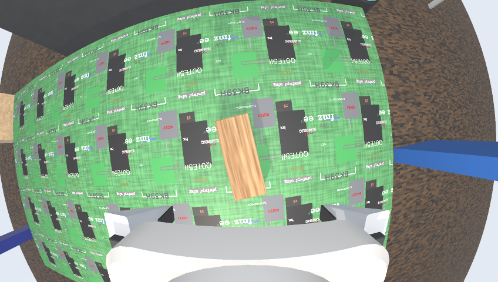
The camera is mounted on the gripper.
Relative to the gripper, how far over to the left or right is the block at (241, 157)?
0.7 centimetres to the left to line up with the block at (241, 157).
Relative to the gripper, how far over to the left or right is point (115, 64)?
25.2 centimetres to the left to line up with point (115, 64).
Relative to the gripper, how far over to the left or right is point (323, 134)?
12.5 centimetres to the right to line up with point (323, 134).
Relative to the gripper, how far over to the left or right is point (250, 142)?
0.5 centimetres to the right to line up with point (250, 142).
Work out how far the block at (241, 157) is from the camera's viewpoint.
I'd estimate 24.4 centimetres.
